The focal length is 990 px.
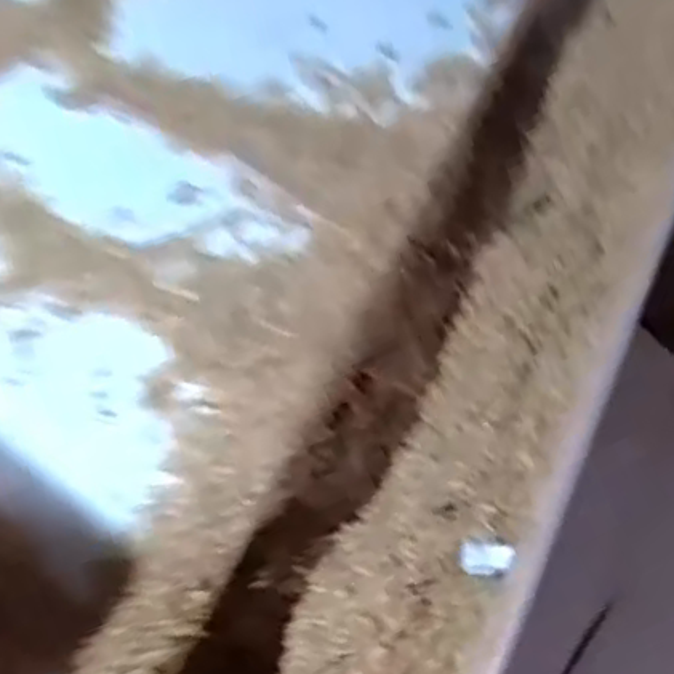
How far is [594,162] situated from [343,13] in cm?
18.9

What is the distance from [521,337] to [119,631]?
0.292m

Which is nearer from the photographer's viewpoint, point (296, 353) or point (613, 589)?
point (296, 353)

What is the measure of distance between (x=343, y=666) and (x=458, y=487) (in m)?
0.122

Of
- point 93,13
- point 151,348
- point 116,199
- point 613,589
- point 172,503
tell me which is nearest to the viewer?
point 172,503

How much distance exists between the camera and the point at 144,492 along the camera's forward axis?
0.482 m

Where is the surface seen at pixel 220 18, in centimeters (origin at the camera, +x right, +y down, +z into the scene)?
(-7.4, -20.3, 66.5)

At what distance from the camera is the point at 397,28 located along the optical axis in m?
0.644

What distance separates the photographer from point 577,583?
107.2 cm

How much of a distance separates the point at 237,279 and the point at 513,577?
217 millimetres

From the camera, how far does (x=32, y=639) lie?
45.5 cm

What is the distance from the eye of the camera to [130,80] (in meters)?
0.641

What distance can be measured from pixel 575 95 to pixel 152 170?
293 mm

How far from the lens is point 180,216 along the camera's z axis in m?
0.577

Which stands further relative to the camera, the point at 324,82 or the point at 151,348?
the point at 324,82

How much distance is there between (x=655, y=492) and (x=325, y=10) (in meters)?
0.664

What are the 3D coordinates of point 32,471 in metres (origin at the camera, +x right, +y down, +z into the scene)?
(-0.149, 0.067, 0.492)

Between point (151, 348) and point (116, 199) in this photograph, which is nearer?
point (151, 348)

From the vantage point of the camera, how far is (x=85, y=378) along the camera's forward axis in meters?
0.524

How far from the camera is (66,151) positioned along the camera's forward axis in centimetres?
61.2

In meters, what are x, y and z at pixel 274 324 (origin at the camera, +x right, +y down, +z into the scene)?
(-0.033, -0.006, 0.530)

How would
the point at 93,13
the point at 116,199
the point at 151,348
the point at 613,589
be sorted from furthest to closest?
the point at 613,589 > the point at 93,13 > the point at 116,199 > the point at 151,348

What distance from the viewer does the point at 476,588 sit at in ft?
1.703
